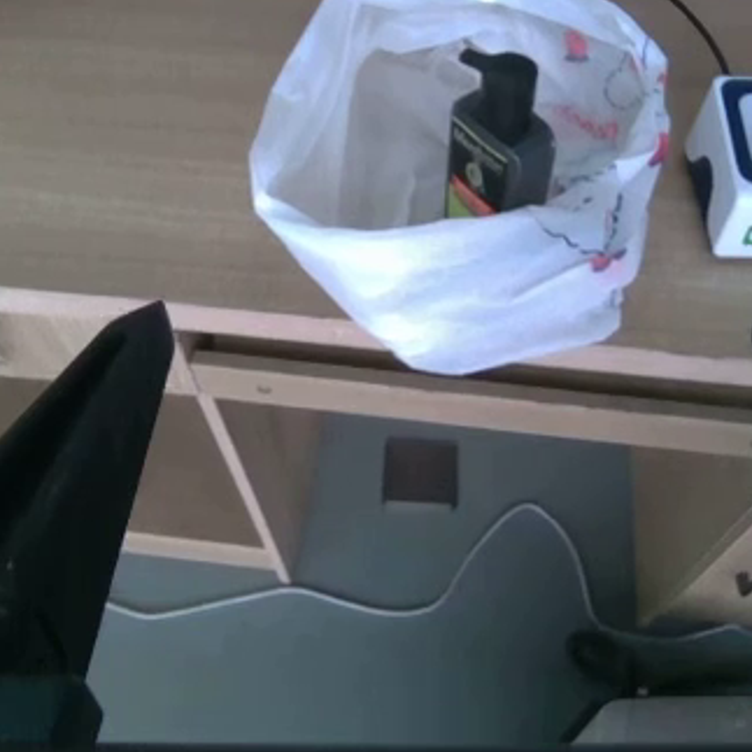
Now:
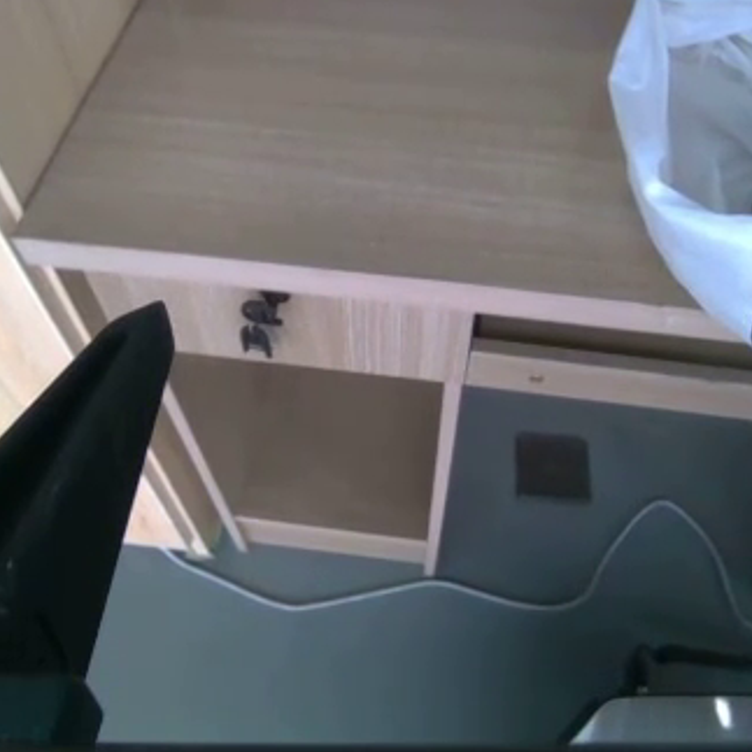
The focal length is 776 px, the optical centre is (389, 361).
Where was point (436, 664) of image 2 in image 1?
[285, 671]
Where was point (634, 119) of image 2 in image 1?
[272, 132]
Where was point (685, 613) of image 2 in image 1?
[539, 617]
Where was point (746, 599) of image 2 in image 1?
[601, 602]
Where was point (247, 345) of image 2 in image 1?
out of view
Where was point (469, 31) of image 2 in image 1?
[213, 42]
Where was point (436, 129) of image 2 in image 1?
[150, 142]
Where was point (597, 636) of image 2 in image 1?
[448, 641]
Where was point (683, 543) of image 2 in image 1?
[543, 547]
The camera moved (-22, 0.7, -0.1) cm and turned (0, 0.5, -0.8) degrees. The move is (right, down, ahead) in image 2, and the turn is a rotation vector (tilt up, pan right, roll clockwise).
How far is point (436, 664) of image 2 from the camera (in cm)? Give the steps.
In image 1: (285, 671)
Lens distortion: small
Without the rotation = (285, 671) rotated by (0, -0.5, 0.8) degrees = (274, 670)
Parallax in x = 274 - 436 = -162 px
Pixels from centre = 274 - 389 = -115 px
Depth = (focal length * move right - pixels from centre * move ahead) / parallax = (776 * (-22) - (-115) * (-0.1)) / (-162) = (-17072 - 11.5) / (-162) = -17083.5 / (-162) = 105.5 cm
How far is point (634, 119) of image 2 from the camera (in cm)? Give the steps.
In image 1: (272, 132)
Lens distortion: small
Without the rotation = (272, 132) rotated by (0, -0.5, 0.8) degrees = (268, 130)
Parallax in x = 268 - 634 = -366 px
Pixels from centre = 268 - 389 = -121 px
Depth = (focal length * move right - pixels from centre * move ahead) / parallax = (776 * (-22) - (-121) * (-0.1)) / (-366) = (-17072 - 12.1) / (-366) = -17084.1 / (-366) = 46.7 cm
